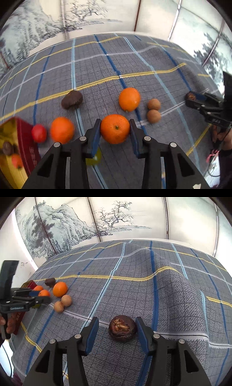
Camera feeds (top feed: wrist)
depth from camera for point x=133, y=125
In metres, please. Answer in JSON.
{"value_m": 0.100}

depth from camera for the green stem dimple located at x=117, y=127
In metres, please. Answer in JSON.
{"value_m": 0.098}

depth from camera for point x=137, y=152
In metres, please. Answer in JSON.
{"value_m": 0.064}

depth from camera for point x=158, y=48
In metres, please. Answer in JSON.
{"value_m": 0.252}

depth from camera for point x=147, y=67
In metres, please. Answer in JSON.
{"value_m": 0.228}

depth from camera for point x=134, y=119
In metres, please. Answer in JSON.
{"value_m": 0.147}

